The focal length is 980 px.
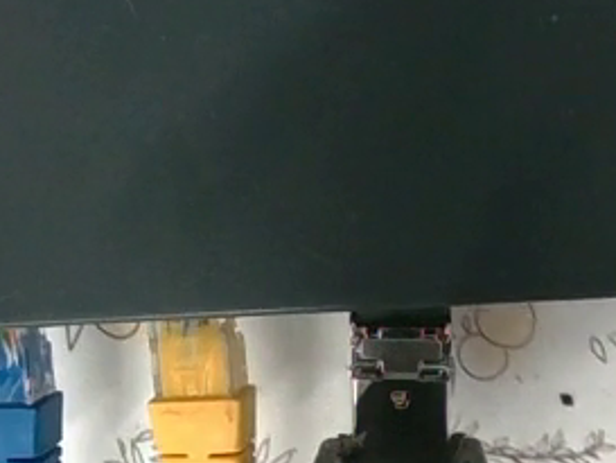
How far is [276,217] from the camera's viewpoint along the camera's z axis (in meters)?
0.123

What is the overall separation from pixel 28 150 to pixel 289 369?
0.062 meters

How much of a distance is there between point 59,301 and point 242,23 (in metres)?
0.042

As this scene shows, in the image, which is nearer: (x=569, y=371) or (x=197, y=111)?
(x=197, y=111)

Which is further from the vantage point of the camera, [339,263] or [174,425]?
[174,425]

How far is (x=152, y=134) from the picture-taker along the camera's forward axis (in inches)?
4.90

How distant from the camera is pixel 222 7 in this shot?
0.123 metres

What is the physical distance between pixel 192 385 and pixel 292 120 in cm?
4.5

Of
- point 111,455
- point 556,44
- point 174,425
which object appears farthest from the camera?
point 111,455

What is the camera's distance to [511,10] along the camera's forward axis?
118 mm

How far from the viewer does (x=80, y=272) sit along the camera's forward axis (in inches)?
5.05

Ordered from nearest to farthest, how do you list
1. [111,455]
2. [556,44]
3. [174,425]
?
[556,44] < [174,425] < [111,455]

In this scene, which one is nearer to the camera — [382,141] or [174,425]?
[382,141]

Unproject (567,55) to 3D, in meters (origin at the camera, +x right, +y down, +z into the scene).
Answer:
(0.031, -0.021, 0.117)

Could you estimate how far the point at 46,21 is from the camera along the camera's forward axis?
126 millimetres

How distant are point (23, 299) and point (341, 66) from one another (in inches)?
2.00

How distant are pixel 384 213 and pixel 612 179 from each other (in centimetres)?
2.8

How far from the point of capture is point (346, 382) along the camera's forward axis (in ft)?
0.548

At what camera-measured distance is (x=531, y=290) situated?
0.119m

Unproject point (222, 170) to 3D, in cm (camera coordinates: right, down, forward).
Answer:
(-1.0, -0.7, 12.3)

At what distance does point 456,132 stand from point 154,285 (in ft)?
0.140

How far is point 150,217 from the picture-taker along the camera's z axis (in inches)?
4.93

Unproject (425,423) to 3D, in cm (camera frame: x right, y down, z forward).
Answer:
(1.6, 2.6, 13.1)
